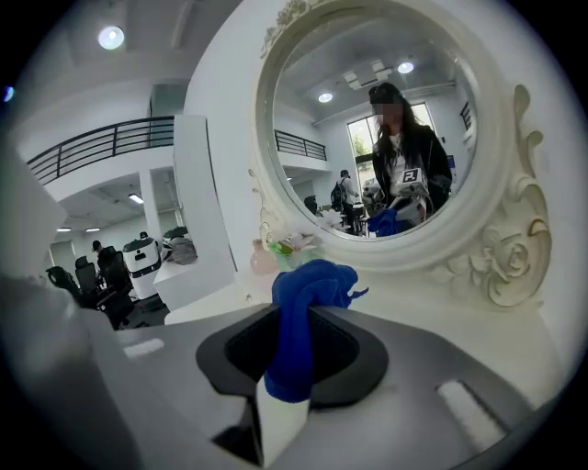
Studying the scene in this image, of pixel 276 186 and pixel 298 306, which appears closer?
pixel 298 306

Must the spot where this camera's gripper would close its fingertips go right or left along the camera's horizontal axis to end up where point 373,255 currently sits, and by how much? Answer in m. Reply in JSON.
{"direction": "right", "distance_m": 0.141}

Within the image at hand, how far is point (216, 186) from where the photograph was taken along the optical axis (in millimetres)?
924

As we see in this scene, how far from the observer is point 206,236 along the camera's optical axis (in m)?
0.905

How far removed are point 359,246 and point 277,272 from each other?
254mm

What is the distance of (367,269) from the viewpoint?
0.232 metres

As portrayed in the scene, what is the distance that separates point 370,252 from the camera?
22.1 centimetres

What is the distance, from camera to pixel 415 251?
16.6cm

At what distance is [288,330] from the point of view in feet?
0.313

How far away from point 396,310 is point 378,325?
0.189 m

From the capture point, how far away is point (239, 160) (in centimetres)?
56.6

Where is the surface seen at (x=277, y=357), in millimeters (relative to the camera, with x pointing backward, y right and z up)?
(-90, -14, -99)

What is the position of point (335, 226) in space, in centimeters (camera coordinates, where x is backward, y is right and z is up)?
(-28.1, 8.5, 1.7)

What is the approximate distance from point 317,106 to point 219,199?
36.14 inches

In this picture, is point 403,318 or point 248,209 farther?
point 248,209

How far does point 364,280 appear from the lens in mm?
249

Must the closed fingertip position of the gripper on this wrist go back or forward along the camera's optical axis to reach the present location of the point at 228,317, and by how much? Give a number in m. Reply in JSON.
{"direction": "back", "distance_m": 0.031}

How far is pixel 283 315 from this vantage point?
0.318ft

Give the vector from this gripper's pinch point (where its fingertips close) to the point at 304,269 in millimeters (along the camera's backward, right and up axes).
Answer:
(-9, 15, 23)

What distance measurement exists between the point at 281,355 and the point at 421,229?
237 millimetres

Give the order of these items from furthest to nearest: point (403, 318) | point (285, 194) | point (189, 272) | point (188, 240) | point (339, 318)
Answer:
point (188, 240), point (189, 272), point (285, 194), point (403, 318), point (339, 318)

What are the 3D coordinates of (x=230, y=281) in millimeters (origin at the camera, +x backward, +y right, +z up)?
(-1028, -520, -377)

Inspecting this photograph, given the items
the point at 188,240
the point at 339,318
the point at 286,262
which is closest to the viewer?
the point at 339,318

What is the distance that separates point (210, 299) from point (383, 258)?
57.6cm

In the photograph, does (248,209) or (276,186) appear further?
(248,209)

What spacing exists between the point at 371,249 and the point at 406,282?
0.085 m

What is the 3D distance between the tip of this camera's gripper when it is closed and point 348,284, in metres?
0.061
